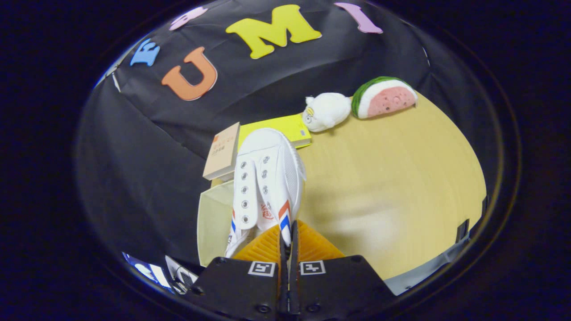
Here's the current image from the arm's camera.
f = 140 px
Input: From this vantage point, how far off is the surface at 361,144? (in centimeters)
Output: 42.2
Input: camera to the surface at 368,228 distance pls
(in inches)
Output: 10.8
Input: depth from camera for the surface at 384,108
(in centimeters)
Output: 37.0
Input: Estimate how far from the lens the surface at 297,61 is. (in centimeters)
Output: 48.6
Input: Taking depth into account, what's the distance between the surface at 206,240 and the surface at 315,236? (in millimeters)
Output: 358
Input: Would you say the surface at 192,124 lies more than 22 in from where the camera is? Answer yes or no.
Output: yes
